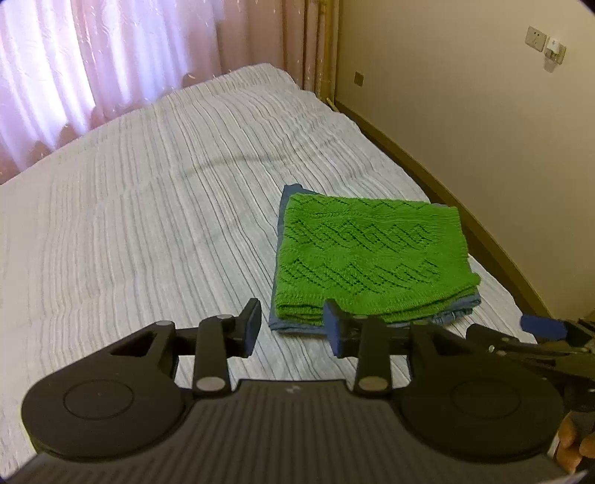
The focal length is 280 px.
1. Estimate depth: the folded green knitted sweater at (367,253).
About 0.381 metres from the camera.
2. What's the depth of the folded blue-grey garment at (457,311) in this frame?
About 0.357 metres from the camera.
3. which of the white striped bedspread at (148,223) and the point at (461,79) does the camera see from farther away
My answer is the point at (461,79).
